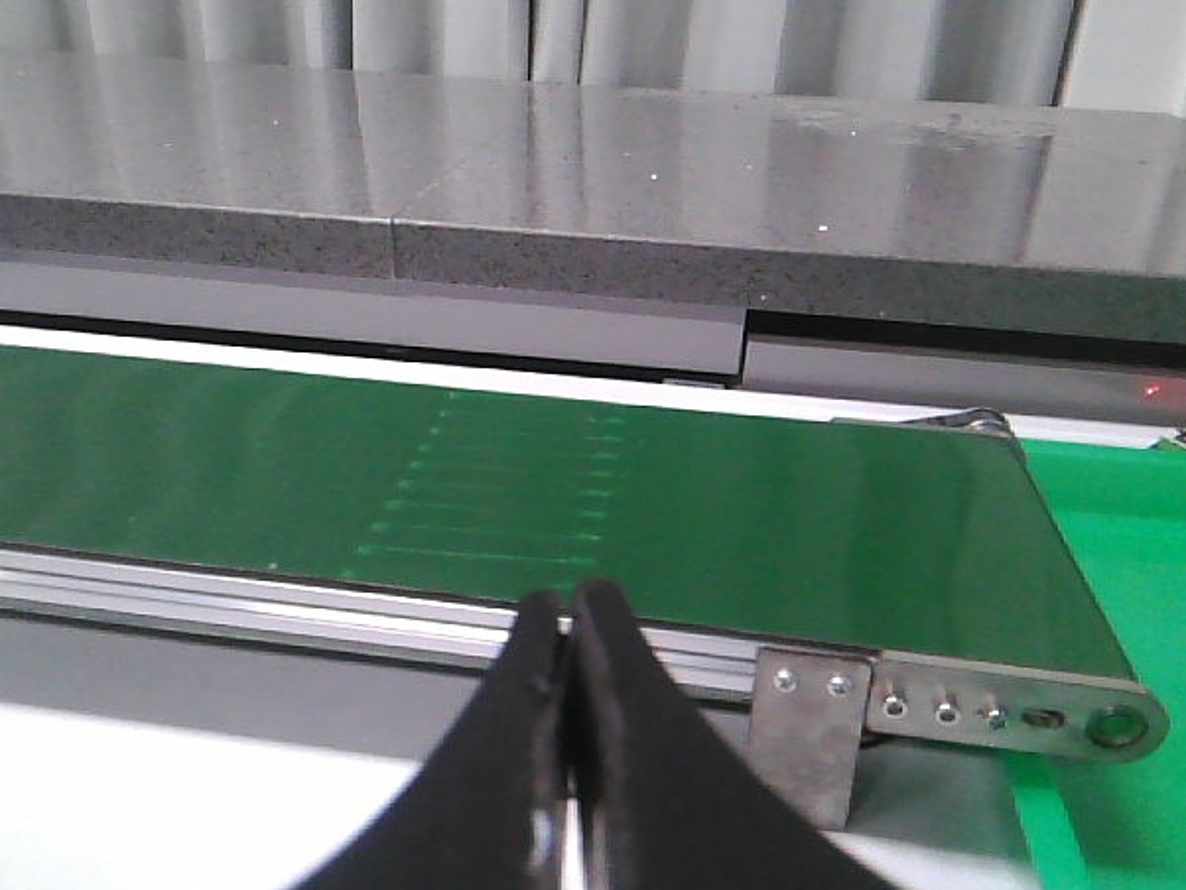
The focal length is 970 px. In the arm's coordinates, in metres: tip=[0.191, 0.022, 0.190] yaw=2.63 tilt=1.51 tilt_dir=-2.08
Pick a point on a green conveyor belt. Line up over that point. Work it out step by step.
Green conveyor belt: at (233, 459)
Spot straight below the gripper: below the image
Error right in the image ≈ -0.129 m
Error up in the image ≈ 0.242 m
Image right, in the arm's axes = (cos(yaw), sin(yaw)) = (cos(2.63), sin(2.63)) = (-0.872, 0.490)
Image up, in the arm's axes = (-sin(yaw), cos(yaw)) = (-0.490, -0.872)
Move = error right × image right + error up × image up = -0.129 × (-0.872, 0.490) + 0.242 × (-0.490, -0.872) = (-0.006, -0.274) m
Target = tip + move = (0.191, 0.022) + (-0.006, -0.274) = (0.185, -0.252) m
Distance to move = √((-0.006)² + (-0.274)²) = 0.274 m
Lined up before moving (within 0.02 m)? 0.274 ≥ 0.02, so no
